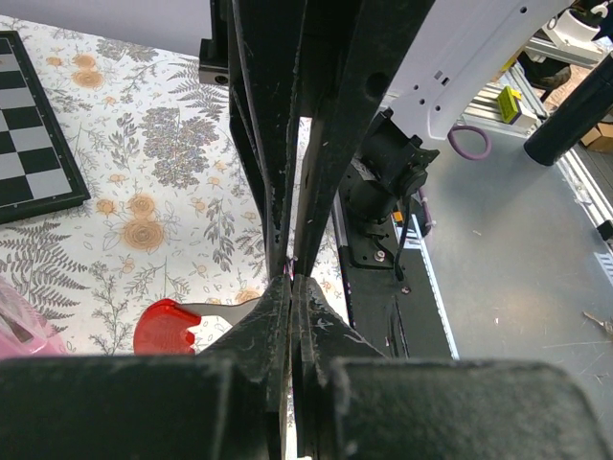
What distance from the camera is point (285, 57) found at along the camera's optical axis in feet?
0.38

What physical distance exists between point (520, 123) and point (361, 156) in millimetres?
562

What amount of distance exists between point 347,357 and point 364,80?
0.08 m

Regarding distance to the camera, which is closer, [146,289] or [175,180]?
[146,289]

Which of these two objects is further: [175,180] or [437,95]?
[175,180]

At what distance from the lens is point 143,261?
0.44 metres

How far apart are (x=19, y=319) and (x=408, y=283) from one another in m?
0.41

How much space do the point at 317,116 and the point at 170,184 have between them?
409 millimetres

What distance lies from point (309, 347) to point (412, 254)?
499mm

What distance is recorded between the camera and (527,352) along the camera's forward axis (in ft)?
1.71

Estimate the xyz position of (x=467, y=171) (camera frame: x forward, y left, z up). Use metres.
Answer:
(0.722, -0.282, 0.103)

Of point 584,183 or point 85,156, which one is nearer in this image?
point 85,156

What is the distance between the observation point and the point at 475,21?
395 millimetres

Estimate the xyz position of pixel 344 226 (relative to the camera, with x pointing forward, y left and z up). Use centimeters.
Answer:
(55.2, -5.0, 0.4)

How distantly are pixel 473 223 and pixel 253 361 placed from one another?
24.76 inches

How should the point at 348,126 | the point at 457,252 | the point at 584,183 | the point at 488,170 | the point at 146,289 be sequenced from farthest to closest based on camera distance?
1. the point at 584,183
2. the point at 488,170
3. the point at 457,252
4. the point at 146,289
5. the point at 348,126

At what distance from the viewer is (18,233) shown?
1.367ft

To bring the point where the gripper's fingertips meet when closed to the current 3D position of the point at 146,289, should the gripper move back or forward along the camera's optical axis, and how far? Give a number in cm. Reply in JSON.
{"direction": "forward", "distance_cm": 27.4}

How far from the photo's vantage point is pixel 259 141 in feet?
0.43

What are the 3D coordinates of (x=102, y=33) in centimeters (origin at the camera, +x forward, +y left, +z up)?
(65.9, 33.0, 31.8)

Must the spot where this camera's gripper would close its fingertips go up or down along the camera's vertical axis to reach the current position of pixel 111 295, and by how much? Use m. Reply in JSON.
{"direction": "down", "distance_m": 0.045}

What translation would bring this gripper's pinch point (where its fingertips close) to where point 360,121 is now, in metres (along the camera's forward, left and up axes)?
(-0.016, -0.021, 0.055)

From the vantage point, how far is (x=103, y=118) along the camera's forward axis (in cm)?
54.5

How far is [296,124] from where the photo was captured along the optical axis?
0.14 metres

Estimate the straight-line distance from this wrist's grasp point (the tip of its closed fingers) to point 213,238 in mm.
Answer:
353

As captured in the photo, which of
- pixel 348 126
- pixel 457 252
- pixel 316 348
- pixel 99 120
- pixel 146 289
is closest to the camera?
pixel 316 348

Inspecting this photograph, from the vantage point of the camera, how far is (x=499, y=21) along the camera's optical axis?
1.254ft
